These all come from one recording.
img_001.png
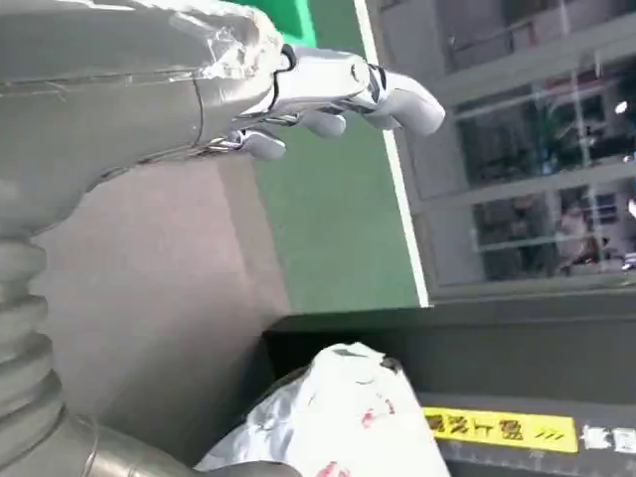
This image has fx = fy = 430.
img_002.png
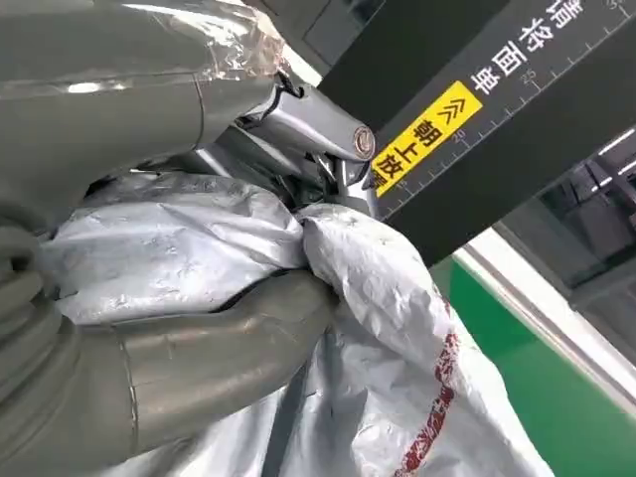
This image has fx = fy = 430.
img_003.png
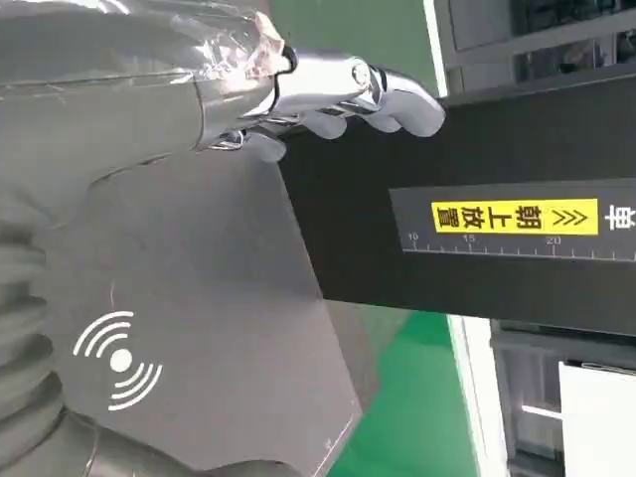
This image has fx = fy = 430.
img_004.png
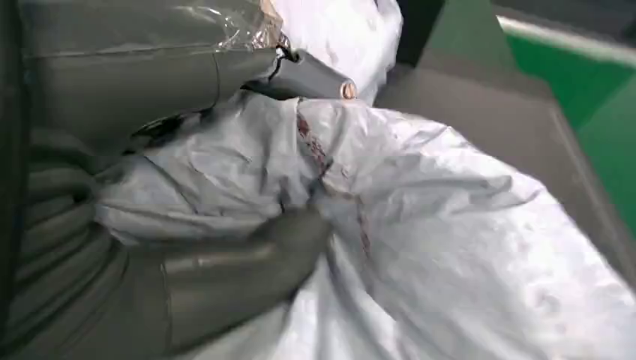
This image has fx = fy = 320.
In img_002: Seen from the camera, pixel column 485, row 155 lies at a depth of 24.7 centimeters.
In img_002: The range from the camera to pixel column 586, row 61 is 20.5 centimeters.
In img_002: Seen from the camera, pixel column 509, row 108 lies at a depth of 22.9 centimeters.
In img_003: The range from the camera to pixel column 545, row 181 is 21.6 centimeters.
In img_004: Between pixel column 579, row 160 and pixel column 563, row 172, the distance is 2.3 centimeters.
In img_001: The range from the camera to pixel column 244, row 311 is 32.4 centimeters.
